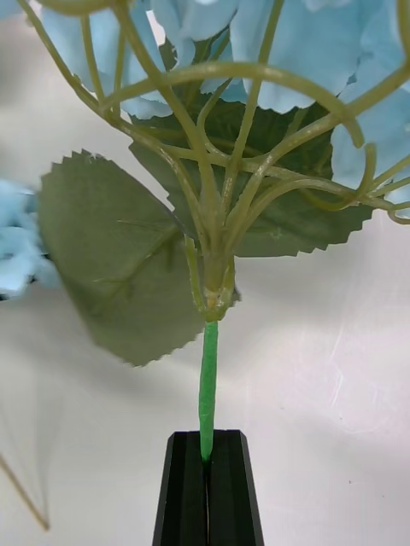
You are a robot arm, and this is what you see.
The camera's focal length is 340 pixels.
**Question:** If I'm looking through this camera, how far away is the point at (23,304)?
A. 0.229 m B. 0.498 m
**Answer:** A.

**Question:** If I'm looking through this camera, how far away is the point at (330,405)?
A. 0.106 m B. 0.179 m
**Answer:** B.

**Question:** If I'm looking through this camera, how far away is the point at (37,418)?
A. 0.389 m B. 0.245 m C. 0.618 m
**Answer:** B.

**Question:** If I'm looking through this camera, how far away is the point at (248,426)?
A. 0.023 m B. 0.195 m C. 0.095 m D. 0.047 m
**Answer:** B.

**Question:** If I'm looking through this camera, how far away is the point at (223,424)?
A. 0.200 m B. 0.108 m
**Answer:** A.

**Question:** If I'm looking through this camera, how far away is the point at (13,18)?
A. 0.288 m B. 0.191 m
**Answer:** B.

